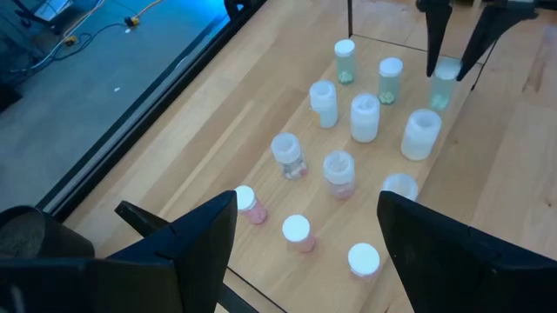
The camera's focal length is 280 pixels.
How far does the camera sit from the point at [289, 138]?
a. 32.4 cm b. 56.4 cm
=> a
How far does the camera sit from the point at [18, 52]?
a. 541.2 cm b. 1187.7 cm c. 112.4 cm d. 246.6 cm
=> d
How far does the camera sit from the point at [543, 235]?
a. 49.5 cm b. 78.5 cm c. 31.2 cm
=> c
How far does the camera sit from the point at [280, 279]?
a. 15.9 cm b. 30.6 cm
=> b
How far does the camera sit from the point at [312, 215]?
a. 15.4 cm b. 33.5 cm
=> b
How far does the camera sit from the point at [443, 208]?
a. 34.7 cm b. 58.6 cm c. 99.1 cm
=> a
